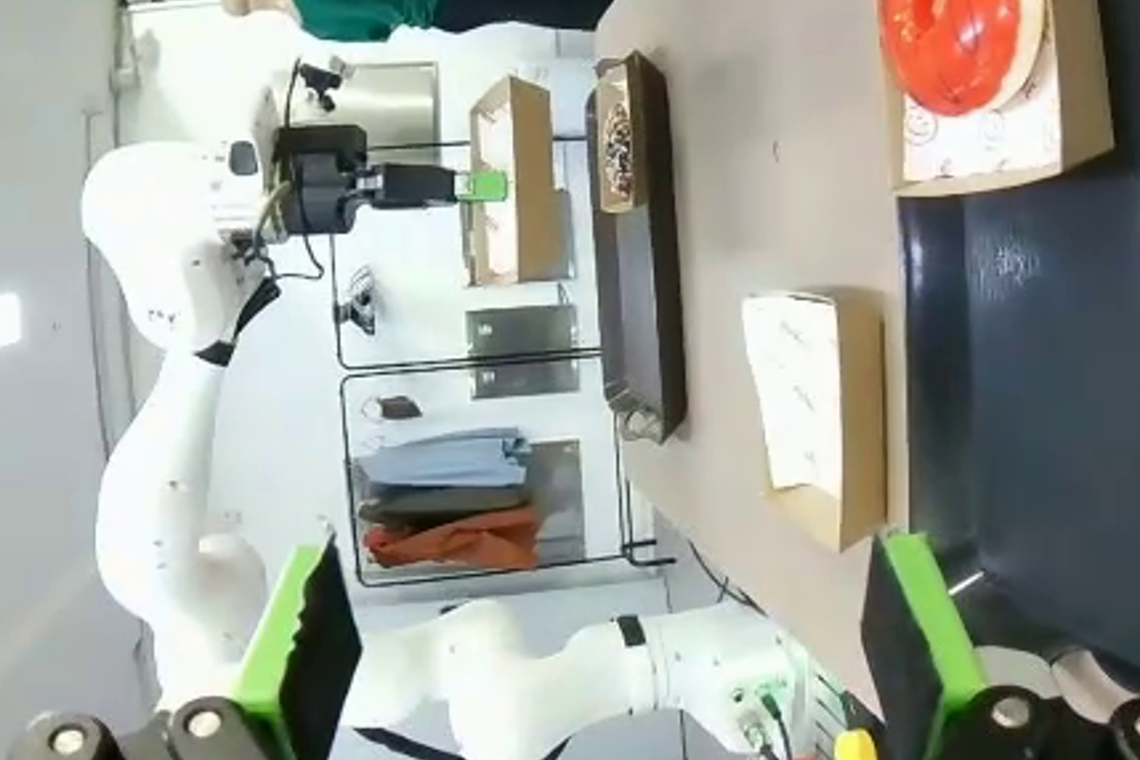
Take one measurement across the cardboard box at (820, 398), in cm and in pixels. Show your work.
True size: about 15.4 cm
Opposite edges: (809, 292), (838, 551)
Size in the image = sqrt((838 - 809)^2 + (551 - 292)^2) = 261 px
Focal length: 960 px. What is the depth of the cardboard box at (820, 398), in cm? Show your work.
Distance = focal length * true size / size in the image = 960 * 15.4 / 261 = 56.6 cm
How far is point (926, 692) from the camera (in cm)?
10.2
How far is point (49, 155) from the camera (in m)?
3.42
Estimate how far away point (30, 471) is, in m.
3.08
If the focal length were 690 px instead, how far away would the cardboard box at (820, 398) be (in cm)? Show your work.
Distance = focal length * true size / size in the image = 690 * 15.4 / 261 = 40.7 cm
